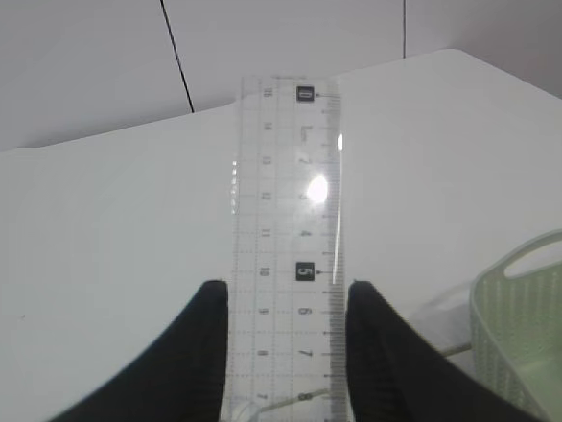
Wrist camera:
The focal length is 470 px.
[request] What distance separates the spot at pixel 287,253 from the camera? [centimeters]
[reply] Roughly 12.9 centimeters from the viewpoint.
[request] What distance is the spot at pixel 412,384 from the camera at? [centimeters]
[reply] Around 7.5 centimeters.
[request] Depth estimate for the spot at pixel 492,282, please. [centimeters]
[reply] Approximately 30.2 centimeters.
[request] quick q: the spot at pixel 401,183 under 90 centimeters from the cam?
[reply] yes
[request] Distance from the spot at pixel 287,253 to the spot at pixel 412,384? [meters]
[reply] ~0.059 meters
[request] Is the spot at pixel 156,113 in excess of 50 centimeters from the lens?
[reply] yes
